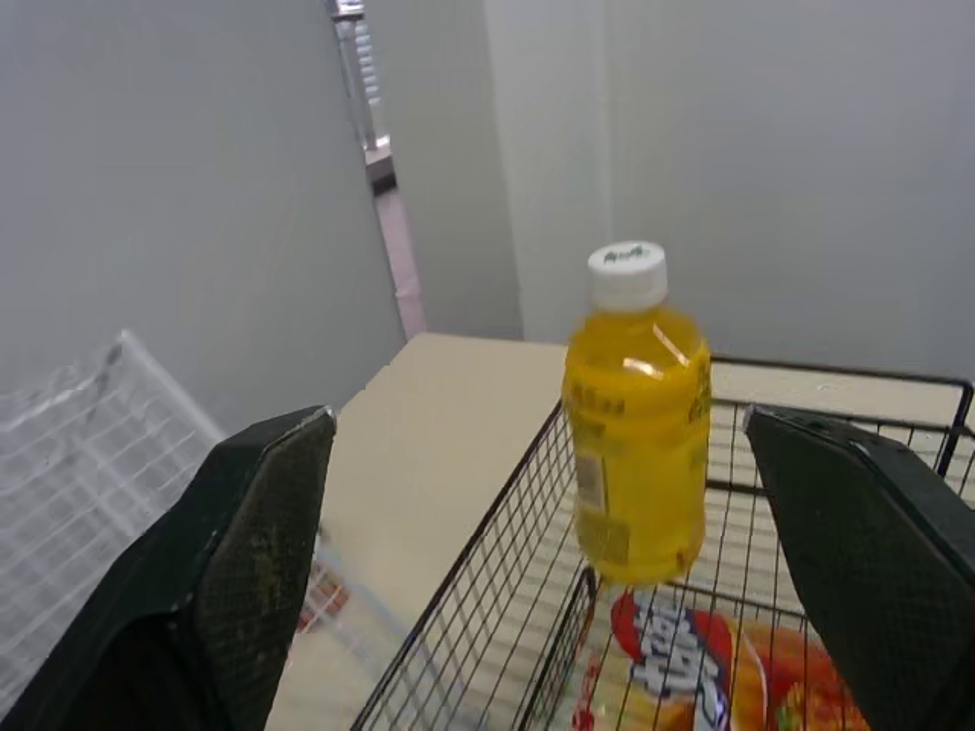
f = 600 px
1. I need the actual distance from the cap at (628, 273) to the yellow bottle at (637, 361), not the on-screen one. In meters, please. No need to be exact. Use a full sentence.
The distance separating the cap at (628, 273) and the yellow bottle at (637, 361) is roughly 0.03 meters.
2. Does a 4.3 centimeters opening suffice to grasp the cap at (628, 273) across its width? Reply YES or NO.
YES.
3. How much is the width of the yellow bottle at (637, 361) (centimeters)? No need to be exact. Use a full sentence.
To grasp the yellow bottle at (637, 361), the gripper must open about 6 centimeters.
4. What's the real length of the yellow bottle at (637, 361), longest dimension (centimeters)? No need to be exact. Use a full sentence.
The length of the yellow bottle at (637, 361) is about 15 centimeters.
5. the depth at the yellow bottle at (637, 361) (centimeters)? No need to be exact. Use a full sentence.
The depth of the yellow bottle at (637, 361) is 22 centimeters.
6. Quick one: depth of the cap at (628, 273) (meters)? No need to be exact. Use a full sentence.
Seen from the camera, the cap at (628, 273) lies at a depth of 0.22 meters.
